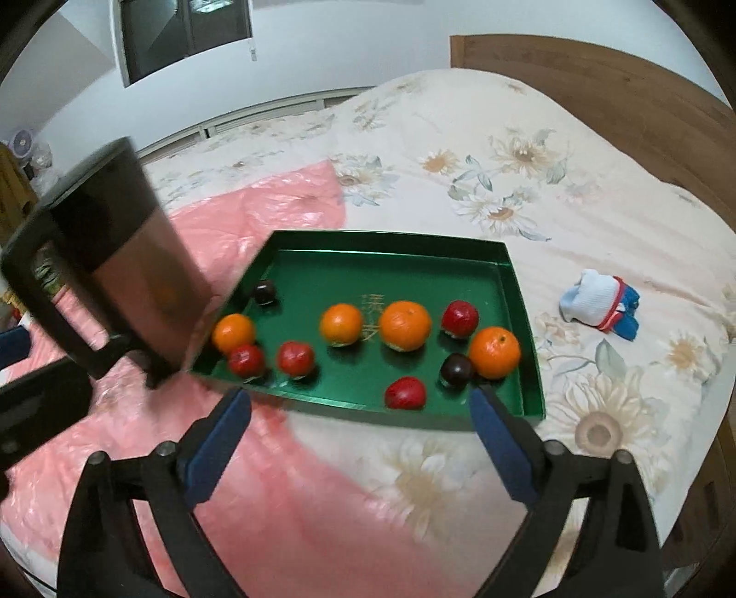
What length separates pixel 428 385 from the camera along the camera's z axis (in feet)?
0.746

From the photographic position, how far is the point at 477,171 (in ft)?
1.527

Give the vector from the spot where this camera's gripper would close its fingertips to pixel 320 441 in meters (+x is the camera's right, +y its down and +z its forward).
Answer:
(-0.032, 0.064, 0.065)

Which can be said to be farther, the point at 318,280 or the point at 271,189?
the point at 271,189

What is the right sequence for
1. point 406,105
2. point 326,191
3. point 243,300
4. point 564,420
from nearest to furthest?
point 564,420, point 243,300, point 326,191, point 406,105

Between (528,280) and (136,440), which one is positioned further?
(528,280)

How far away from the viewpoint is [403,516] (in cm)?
15.0

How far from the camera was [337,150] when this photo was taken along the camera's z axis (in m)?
0.649

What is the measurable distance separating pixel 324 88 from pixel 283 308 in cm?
186.1

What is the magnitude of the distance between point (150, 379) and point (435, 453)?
0.298 meters

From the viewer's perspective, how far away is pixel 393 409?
18.6 centimetres

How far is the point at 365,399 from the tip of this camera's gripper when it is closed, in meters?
0.102

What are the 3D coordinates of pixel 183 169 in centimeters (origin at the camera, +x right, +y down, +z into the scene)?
(-64.5, -50.6, 79.1)

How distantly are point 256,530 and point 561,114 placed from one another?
0.910 metres

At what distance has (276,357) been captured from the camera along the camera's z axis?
0.256m

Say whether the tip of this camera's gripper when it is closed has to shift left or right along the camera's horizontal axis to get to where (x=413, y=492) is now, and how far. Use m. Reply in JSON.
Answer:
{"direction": "right", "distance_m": 0.035}

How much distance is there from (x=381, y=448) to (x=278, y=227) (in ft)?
1.057

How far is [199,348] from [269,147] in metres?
0.784

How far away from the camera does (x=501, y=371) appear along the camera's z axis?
20.4cm

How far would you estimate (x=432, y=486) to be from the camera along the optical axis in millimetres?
164

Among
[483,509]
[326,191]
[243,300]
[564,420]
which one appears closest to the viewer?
[483,509]

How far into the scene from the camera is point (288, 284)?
1.058ft

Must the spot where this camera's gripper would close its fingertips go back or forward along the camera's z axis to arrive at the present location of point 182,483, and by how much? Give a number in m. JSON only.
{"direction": "back", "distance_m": 0.072}

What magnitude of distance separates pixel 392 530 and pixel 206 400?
0.192 meters

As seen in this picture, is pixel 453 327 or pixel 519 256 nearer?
pixel 453 327

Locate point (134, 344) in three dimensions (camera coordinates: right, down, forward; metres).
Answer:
(-0.223, 0.036, 0.211)

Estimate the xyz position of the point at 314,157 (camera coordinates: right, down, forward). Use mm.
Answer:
(-117, -383, 639)
